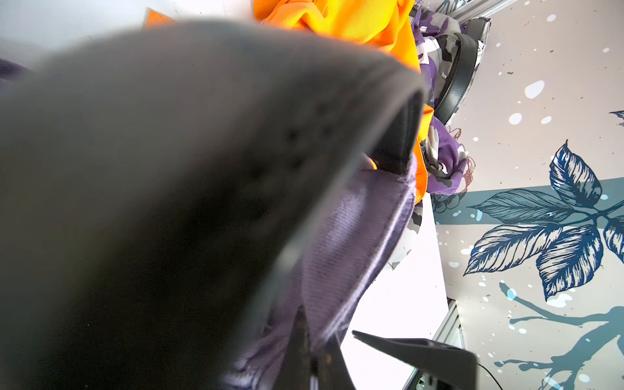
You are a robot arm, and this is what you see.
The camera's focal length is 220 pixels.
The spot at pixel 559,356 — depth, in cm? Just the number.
50.6
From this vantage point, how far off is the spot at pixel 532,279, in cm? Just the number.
52.1
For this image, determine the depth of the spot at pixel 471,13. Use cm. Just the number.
55.0
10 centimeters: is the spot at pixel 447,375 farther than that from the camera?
Yes.
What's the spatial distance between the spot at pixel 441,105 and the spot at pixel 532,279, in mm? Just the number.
452
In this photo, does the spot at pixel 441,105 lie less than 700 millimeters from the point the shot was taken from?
Yes.
